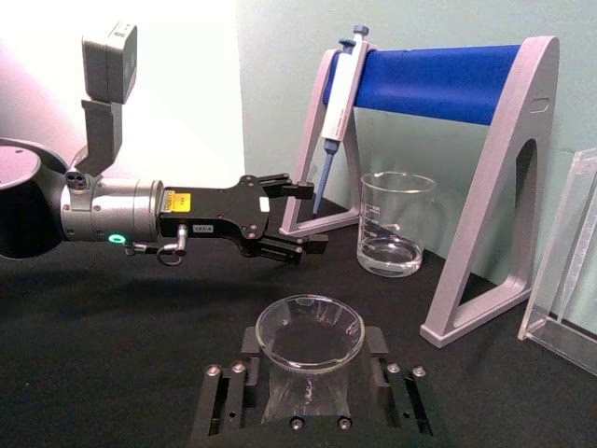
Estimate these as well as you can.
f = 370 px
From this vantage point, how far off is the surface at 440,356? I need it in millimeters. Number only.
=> 338
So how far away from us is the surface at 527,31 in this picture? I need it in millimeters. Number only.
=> 370
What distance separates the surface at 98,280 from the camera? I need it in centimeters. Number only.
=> 45
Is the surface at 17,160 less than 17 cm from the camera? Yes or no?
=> no
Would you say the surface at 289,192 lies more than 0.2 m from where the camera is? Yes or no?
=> yes
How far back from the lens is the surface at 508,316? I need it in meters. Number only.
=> 0.39
